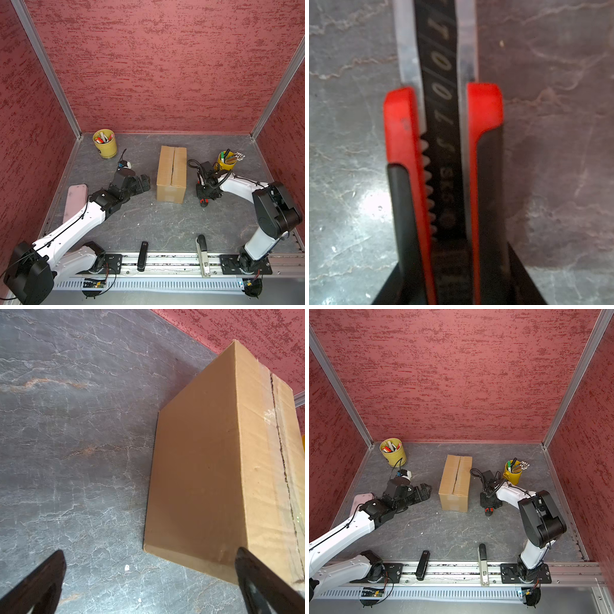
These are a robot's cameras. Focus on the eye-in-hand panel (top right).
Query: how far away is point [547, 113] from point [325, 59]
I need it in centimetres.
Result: 9.1 centimetres
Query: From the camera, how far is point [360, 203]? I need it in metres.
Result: 0.096 metres
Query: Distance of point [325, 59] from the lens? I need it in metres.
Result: 0.077 metres
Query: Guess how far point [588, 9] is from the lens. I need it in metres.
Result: 0.069 metres
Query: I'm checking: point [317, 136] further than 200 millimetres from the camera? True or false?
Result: false
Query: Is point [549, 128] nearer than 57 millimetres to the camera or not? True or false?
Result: false
